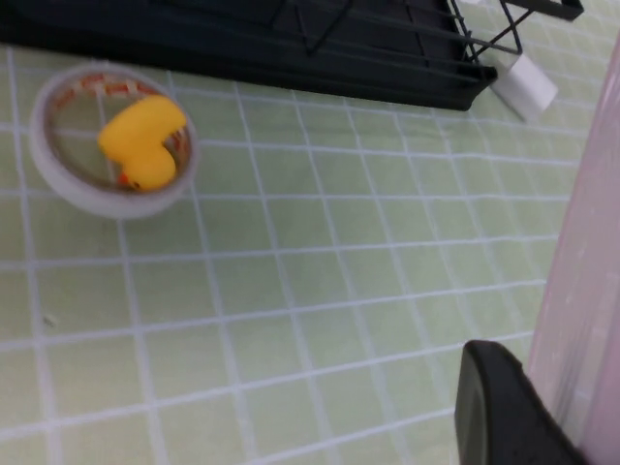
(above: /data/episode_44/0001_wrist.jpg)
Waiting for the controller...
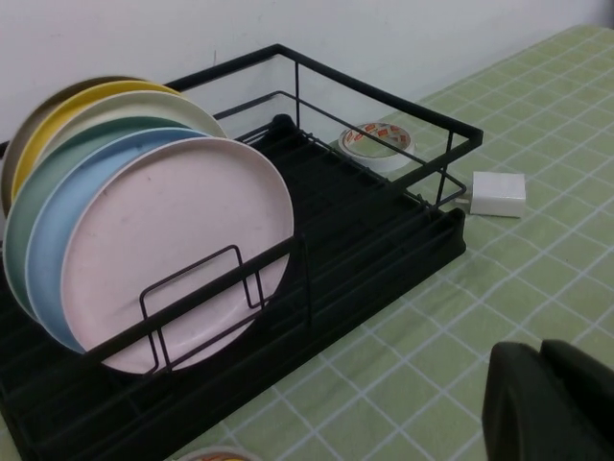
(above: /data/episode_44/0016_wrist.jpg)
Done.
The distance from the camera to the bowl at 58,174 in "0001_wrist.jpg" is 316 millimetres.
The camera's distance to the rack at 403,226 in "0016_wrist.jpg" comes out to 554 millimetres.
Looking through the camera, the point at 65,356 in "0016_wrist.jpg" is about 514 millimetres away.
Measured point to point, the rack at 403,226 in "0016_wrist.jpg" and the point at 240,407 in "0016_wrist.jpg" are 225 millimetres apart.
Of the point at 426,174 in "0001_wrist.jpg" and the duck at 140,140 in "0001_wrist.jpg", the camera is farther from the point at 426,174 in "0001_wrist.jpg".
